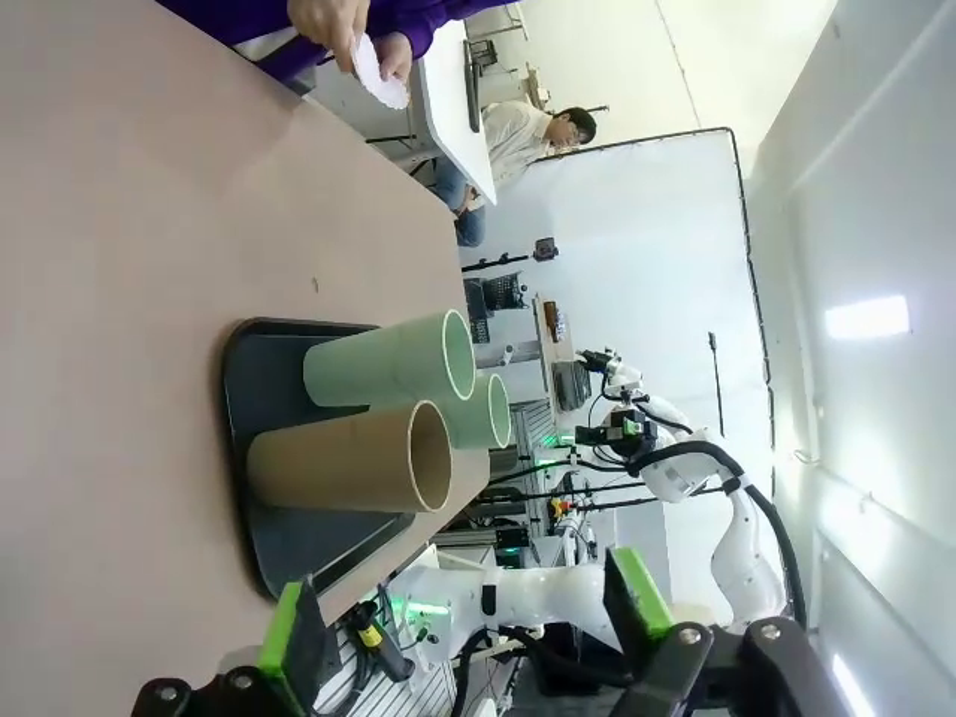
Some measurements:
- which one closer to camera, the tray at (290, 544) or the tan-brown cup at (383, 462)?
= tan-brown cup
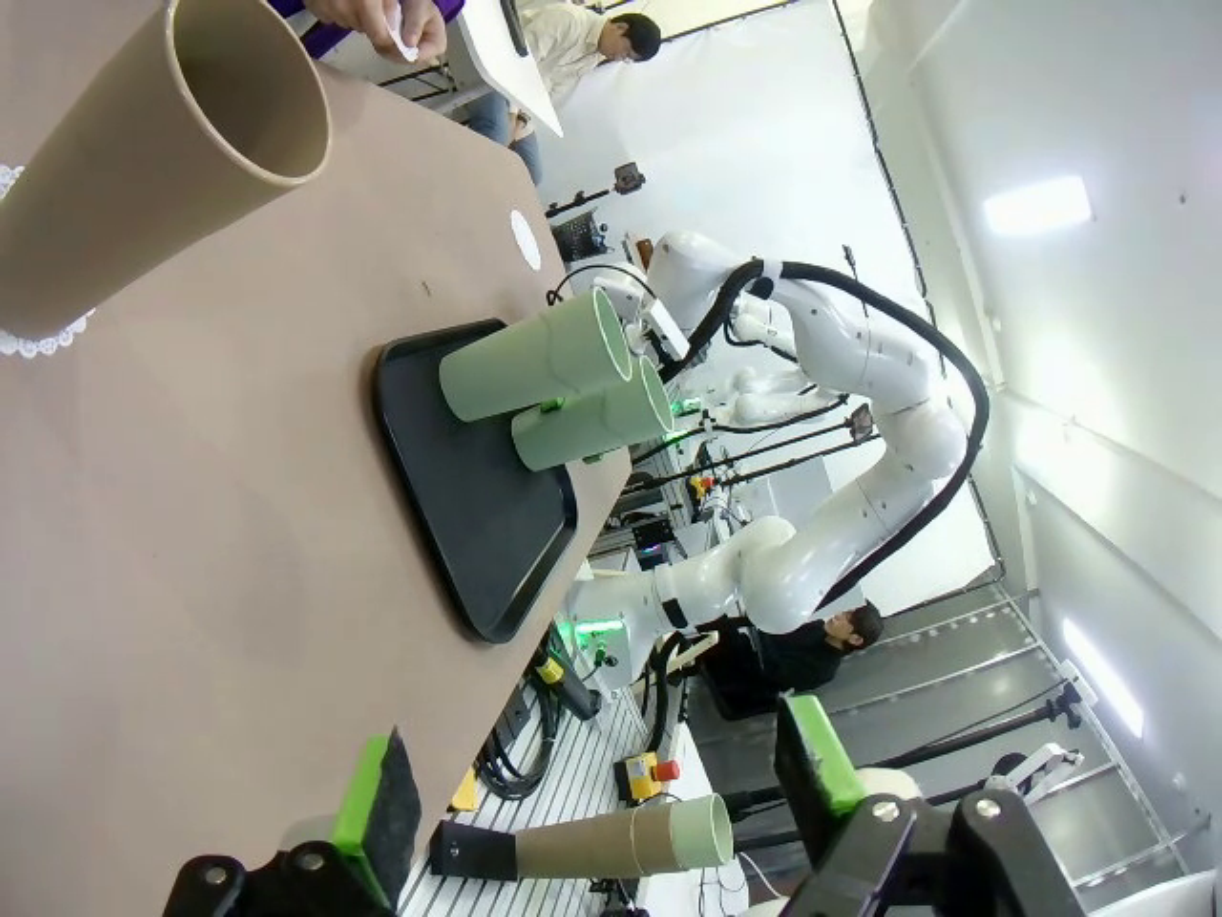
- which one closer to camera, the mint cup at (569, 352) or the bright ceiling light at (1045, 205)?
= mint cup
